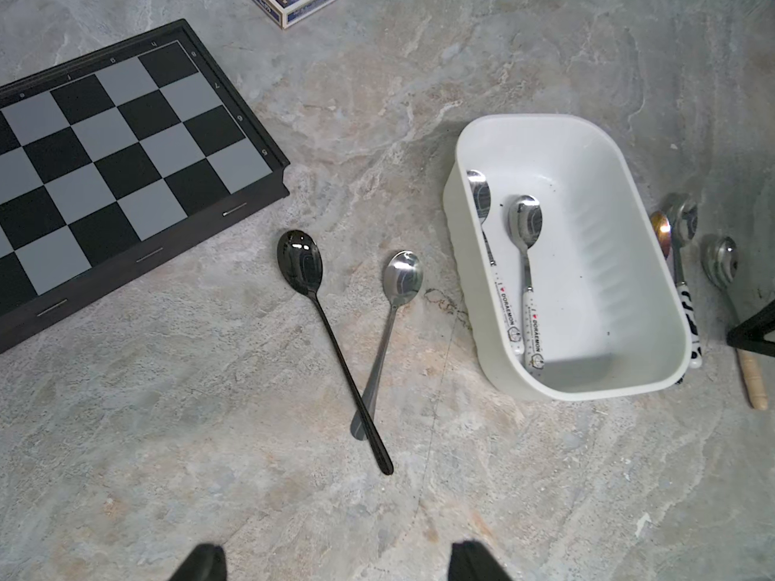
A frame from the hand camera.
**Scanning the image from left to right, would you reach the silver spoon near (403, 274) before or after the gripper?**
After.

**Would the white storage box near (608, 306) sit on the left once the photo is rotated through 180 degrees?**
Yes.

**Suppose the image is cut in two down the middle and only the right piece is saved. Is the part of the white storage box near (608, 306) in the saved piece?**
Yes.

**From the camera's view, does the silver spoon near (403, 274) add to the count of things on the gripper's left side?**
No.

